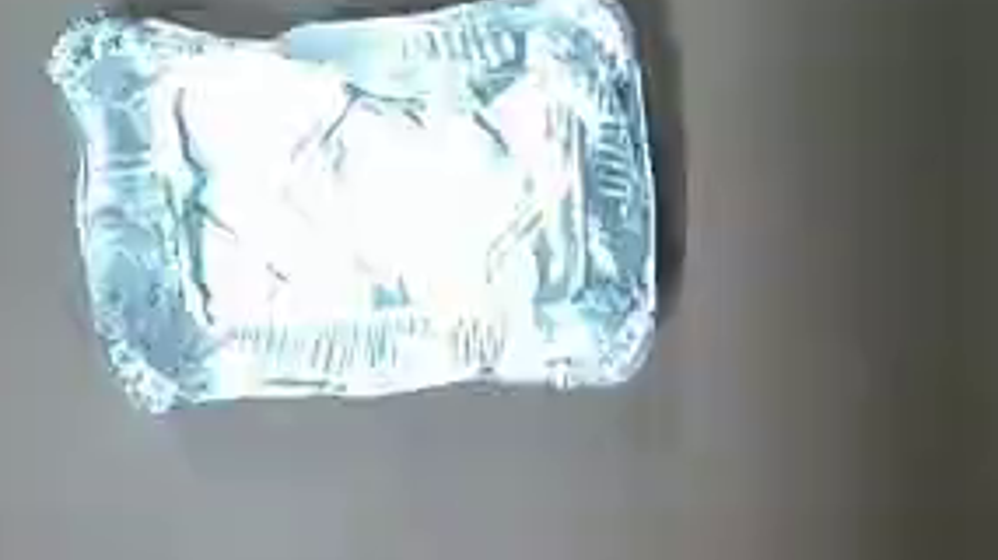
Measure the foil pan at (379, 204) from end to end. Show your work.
Actual span ≈ 22.7 cm
Opposite edges: (78, 225), (650, 172)
Apparent span = √((650 - 78)² + (225 - 172)²) = 574 px
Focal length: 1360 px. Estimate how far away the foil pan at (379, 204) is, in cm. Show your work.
Distance = focal length · actual span / apparent span = 1360 · 22.7 / 574 = 53.8 cm
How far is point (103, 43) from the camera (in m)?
0.518
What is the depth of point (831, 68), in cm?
54.8
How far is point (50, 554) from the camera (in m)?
0.620
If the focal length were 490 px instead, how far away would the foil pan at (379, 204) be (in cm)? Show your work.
Distance = focal length · actual span / apparent span = 490 · 22.7 / 574 = 19.4 cm
